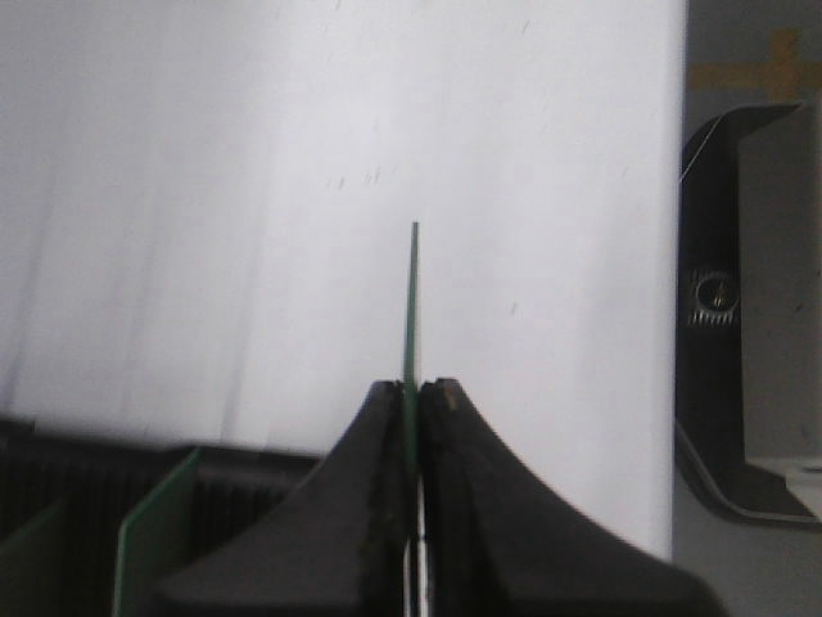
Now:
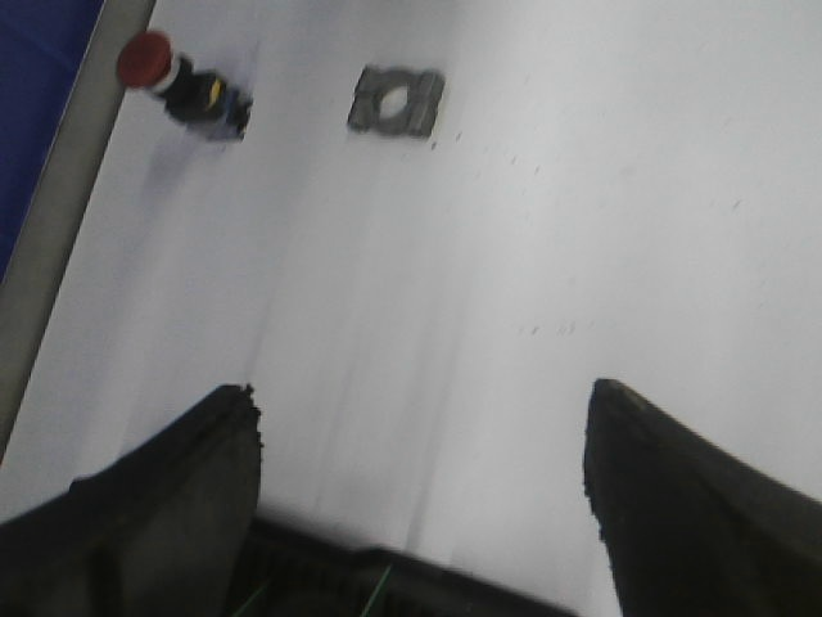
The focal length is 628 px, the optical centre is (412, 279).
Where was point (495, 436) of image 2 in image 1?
[306, 314]
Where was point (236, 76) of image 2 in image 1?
out of view
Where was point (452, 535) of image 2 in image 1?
[268, 416]
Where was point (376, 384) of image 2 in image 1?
[181, 278]
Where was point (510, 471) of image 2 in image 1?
[323, 346]
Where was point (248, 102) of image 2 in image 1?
out of view
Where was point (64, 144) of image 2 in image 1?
out of view
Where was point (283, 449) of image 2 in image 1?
[79, 357]
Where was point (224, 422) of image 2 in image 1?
on the gripper
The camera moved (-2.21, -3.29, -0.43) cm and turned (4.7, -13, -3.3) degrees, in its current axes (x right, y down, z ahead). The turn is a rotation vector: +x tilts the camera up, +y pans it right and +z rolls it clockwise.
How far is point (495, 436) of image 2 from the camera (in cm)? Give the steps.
Same point in image 1: (306, 314)
Lens distortion: small
Corrected for the turn = (306, 314) rotated by (-4.7, 13, 3.3) degrees = (446, 363)
Shift in y = 363 − 436 = -73 px
Pixels from centre = 363 − 279 = 84 px
Depth = (focal length × move down − pixels from centre × move ahead) / shift = (628 × (-3.29) − 84 × (-0.43)) / (-73) = (-2066.12 − (-36.12)) / (-73) = -2030 / (-73) = 27.8 cm
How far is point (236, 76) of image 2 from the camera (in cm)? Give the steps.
Same point in image 1: out of view, so can't triangulate
Depth by eye ≈ 43.3 cm
